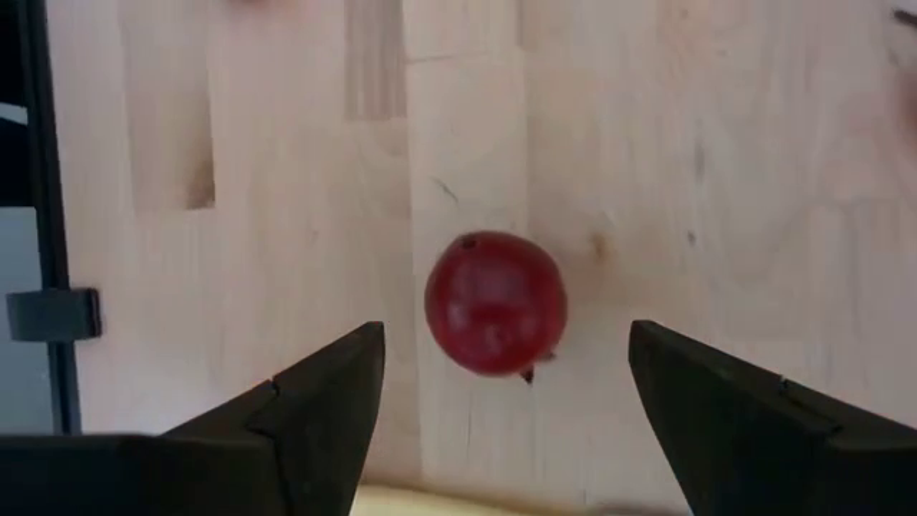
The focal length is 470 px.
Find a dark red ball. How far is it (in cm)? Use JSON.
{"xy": [496, 304], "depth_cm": 13.9}
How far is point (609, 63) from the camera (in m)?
0.170
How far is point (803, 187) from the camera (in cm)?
15.6
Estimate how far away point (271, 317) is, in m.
0.208
